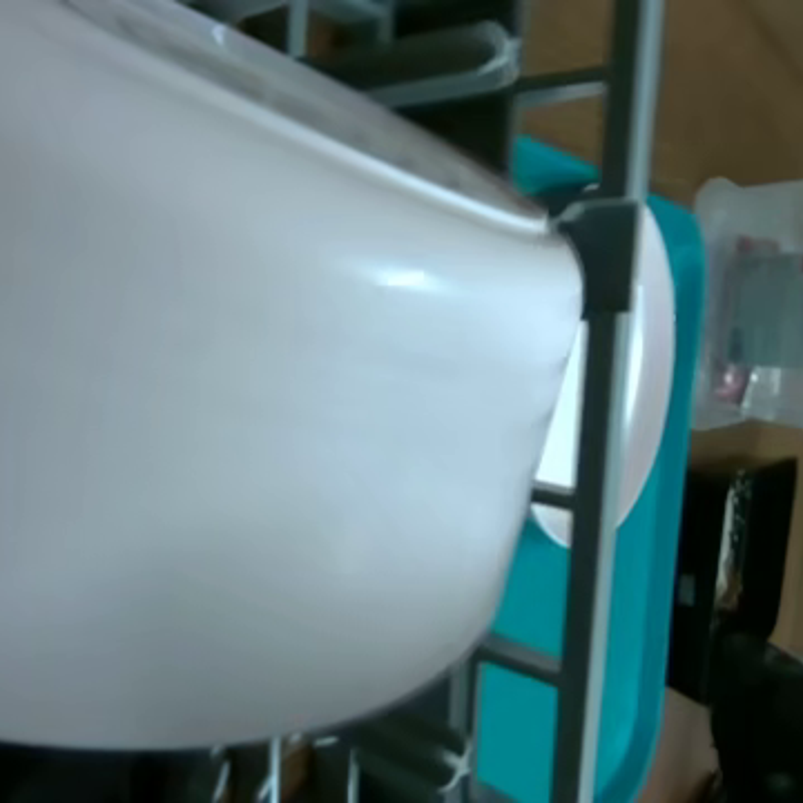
Q: how far are the fingertips from the white plate at 641,449? Reply in plain English.
A: approx 14.7 inches
Q: In the wrist cam, what up/down offset separates the end effector's pointing axis from the teal tray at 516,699? Reply in plain English.
A: 9.2 inches down in the wrist view.
Q: Suppose you drive the end effector forward by 10 inches. Would you still come up short of the teal tray?
A: No.
Q: How far do I shift left or right to line up with the teal tray? Reply in plain English.
A: 1.1 inches right, more or less.
